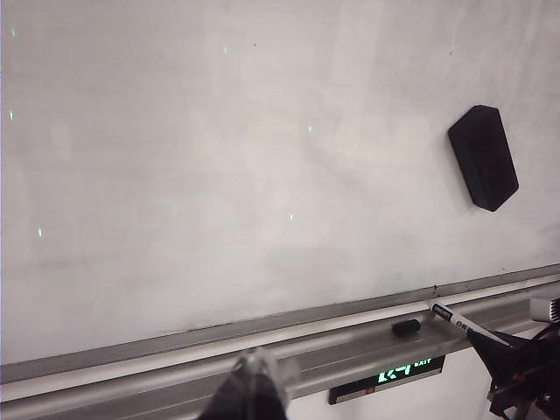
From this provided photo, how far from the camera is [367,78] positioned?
0.363 meters

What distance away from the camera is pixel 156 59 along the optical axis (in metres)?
0.285

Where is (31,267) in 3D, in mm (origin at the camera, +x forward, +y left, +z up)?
(302, 194, -43)

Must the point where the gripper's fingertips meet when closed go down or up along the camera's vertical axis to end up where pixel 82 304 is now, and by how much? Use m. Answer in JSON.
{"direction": "down", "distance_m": 0.040}

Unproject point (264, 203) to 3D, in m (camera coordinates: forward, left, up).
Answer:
(0.366, 0.021, 0.007)

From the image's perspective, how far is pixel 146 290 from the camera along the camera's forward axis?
349 millimetres

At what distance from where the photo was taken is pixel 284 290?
41.7cm

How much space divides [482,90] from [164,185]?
34.4 cm

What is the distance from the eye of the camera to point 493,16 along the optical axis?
0.398m

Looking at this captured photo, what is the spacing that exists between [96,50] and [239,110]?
108 millimetres

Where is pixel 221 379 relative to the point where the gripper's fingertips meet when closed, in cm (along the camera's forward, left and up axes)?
(29.3, 5.5, -12.6)

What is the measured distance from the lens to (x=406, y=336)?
1.581 ft

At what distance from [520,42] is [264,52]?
29.5 centimetres

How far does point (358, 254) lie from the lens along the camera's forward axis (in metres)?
0.443

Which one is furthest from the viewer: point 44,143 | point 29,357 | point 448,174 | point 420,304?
point 420,304

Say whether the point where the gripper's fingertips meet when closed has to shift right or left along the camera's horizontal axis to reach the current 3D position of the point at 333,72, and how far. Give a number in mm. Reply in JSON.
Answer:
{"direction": "right", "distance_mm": 50}

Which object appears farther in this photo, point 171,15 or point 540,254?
point 540,254

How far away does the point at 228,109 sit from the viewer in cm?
32.0

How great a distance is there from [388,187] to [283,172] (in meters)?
0.127

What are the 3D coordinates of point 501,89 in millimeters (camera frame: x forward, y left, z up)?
(441, -236, 134)

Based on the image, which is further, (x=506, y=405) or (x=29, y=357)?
(x=506, y=405)

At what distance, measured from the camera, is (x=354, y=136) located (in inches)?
15.00

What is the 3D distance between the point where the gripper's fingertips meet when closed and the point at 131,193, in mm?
251

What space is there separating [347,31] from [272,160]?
12.6 centimetres

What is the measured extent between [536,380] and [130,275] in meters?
0.394

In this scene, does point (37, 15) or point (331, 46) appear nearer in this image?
point (37, 15)

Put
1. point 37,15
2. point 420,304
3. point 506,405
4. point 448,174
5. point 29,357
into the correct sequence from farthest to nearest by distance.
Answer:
point 420,304, point 448,174, point 506,405, point 29,357, point 37,15
